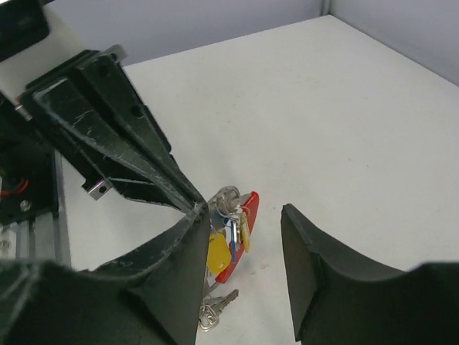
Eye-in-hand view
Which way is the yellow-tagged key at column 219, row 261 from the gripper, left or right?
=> left
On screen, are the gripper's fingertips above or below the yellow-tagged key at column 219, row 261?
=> above
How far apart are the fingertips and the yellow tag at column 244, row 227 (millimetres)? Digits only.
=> 97
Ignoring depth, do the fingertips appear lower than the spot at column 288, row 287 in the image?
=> no
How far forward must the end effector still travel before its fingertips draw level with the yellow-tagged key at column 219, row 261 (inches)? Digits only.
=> 0.6
